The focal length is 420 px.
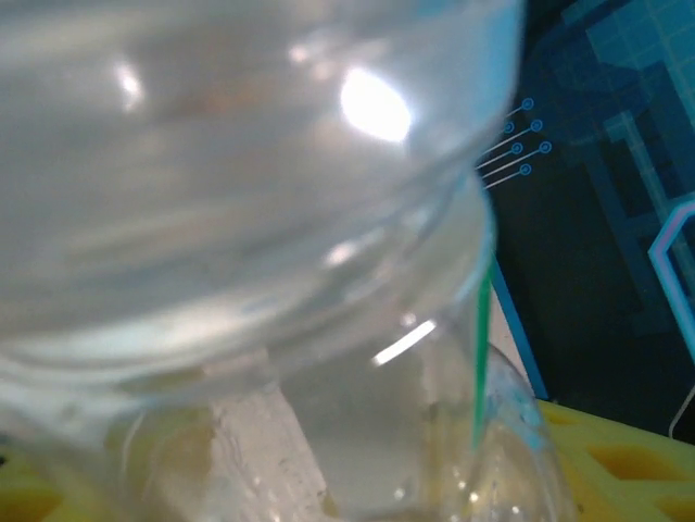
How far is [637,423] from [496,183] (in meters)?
0.41

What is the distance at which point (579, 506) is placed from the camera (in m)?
0.06

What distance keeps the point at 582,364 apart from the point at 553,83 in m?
0.43

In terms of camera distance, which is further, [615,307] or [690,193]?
[615,307]

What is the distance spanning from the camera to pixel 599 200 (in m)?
0.60

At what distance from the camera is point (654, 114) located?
55.0 centimetres

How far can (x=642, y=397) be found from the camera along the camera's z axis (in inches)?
23.78

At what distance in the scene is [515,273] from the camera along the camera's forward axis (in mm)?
692

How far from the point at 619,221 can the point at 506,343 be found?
0.23 meters

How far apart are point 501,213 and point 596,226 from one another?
141 mm

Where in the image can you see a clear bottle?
[250,196]

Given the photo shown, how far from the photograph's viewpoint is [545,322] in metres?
0.67

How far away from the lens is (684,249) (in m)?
0.55

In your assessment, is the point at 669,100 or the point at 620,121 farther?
the point at 620,121

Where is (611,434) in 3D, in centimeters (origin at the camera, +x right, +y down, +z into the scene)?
(4.5, 3.0, 7.2)

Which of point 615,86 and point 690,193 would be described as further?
point 615,86

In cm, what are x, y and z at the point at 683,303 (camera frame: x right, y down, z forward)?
(44.7, 5.8, 55.6)

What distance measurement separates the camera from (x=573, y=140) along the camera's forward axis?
2.012 ft
